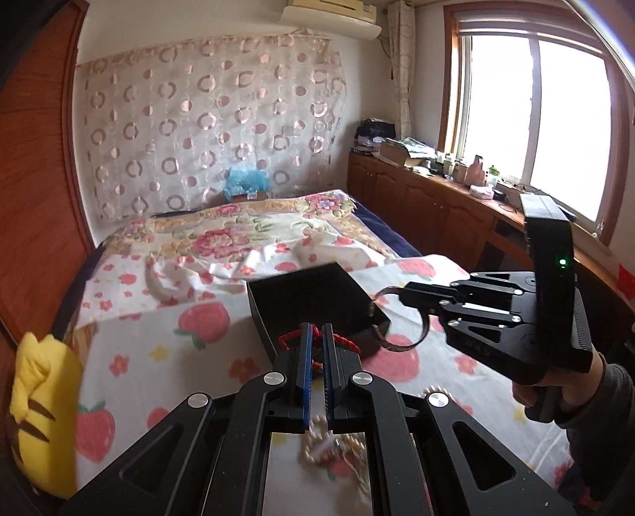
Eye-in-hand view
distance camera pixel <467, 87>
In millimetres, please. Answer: Looks like 1283 mm.
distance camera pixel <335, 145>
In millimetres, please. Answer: Looks like 2049 mm.
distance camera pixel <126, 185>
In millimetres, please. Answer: Looks like 1449 mm.
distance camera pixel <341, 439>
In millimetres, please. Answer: Looks like 183 mm.
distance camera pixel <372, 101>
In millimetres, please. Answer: Looks like 1902 mm.
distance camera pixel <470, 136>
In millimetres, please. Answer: Looks like 1498 mm.
